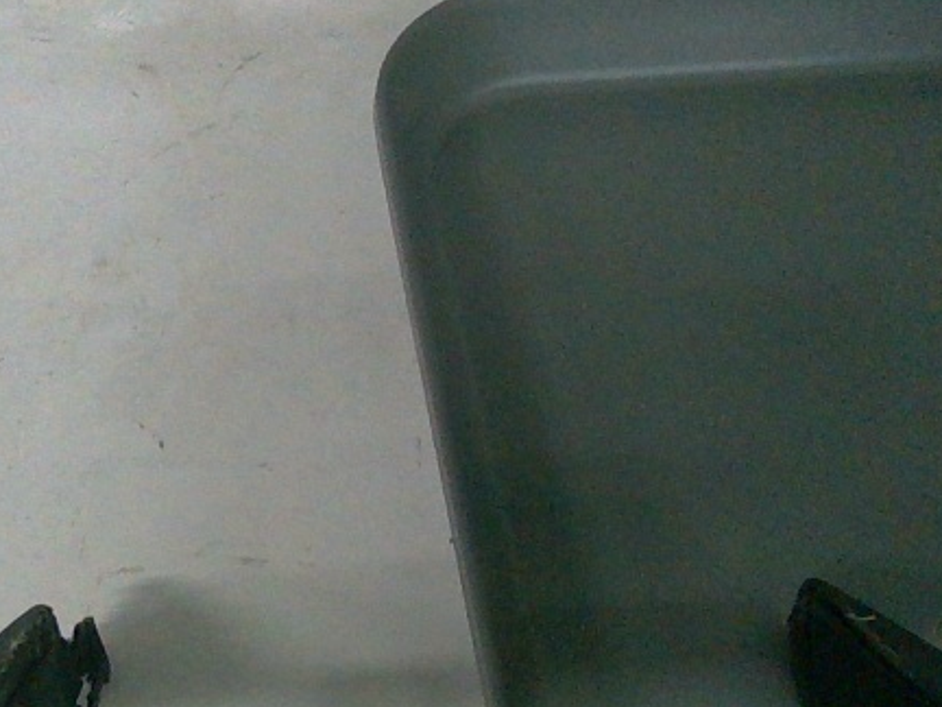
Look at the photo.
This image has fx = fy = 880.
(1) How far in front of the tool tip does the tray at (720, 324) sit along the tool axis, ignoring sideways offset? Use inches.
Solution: 1.8
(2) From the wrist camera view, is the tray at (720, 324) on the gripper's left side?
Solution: no
